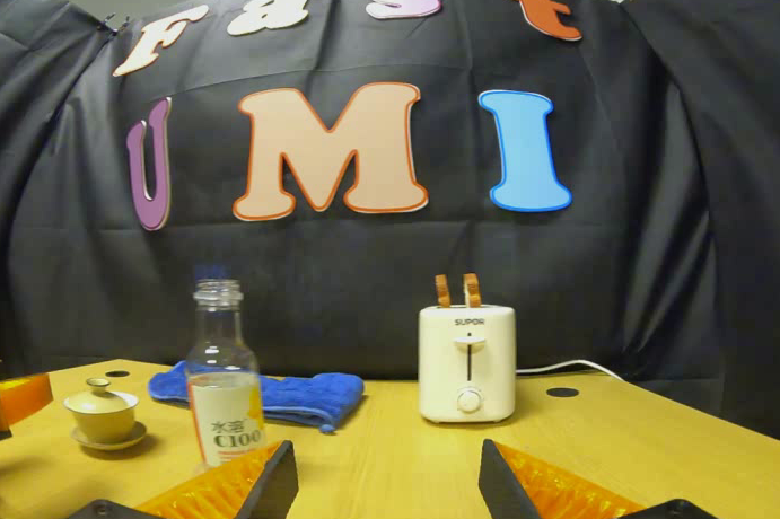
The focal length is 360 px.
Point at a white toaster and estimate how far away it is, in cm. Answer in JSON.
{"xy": [466, 332], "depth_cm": 42.7}
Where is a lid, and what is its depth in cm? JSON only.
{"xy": [101, 399], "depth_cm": 27.6}
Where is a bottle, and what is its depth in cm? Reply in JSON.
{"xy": [220, 366], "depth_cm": 25.2}
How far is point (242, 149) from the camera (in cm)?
65.0
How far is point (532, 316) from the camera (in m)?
0.644
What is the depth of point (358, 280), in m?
0.661
